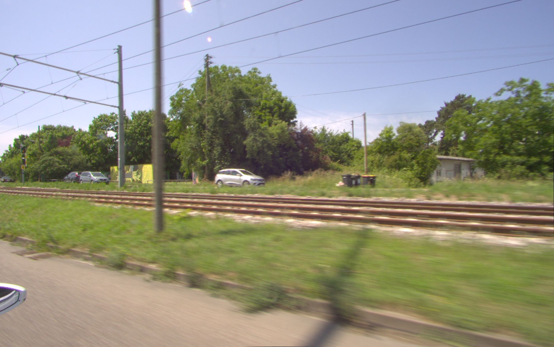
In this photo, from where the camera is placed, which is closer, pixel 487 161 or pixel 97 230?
pixel 97 230

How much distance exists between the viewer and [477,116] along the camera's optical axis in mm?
23915

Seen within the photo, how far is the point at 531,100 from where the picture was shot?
21.7 metres

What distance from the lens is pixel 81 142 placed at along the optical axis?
56.0 m

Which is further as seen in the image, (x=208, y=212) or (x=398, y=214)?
(x=208, y=212)

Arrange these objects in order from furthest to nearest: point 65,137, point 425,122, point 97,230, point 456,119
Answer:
point 425,122 → point 65,137 → point 456,119 → point 97,230

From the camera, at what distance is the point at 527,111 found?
22.3 m

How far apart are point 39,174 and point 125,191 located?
53.9 meters

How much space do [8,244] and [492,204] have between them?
1399 centimetres

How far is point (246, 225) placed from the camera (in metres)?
5.99

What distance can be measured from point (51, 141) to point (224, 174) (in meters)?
49.7

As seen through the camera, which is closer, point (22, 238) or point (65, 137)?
point (22, 238)

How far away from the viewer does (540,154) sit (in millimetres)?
22513

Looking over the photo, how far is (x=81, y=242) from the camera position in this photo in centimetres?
604

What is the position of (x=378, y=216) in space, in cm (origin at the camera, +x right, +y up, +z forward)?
(269, -96, 749)

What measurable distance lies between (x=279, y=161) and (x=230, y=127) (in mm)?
5354

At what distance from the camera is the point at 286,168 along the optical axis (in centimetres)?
2849

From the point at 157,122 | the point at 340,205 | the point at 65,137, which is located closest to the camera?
the point at 157,122

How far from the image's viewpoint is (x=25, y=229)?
7.58 metres

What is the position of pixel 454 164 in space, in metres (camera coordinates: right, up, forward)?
(28.57, 2.23, 45.84)

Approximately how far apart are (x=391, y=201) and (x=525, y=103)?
65.5 feet

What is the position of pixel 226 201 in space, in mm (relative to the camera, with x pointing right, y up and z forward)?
(-2049, -888, 11347)

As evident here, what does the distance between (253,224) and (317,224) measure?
1403 millimetres
